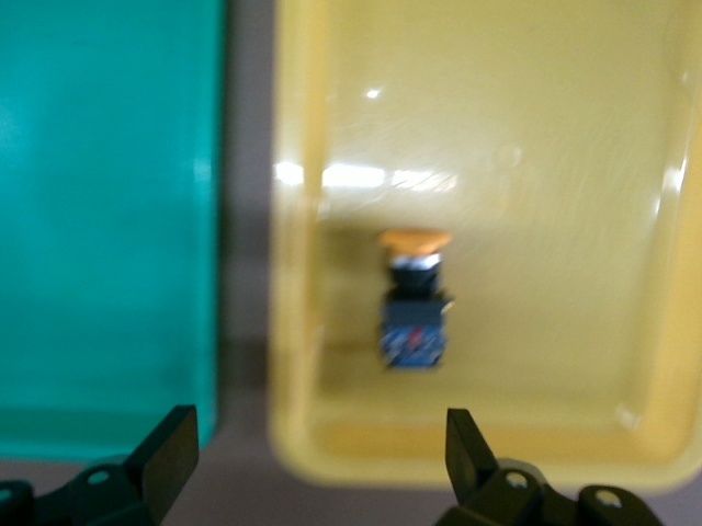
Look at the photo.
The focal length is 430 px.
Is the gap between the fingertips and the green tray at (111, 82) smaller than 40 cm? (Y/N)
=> Y
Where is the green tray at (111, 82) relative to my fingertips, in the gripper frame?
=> left by 12.8 cm, up by 15.5 cm, forward by 9.8 cm
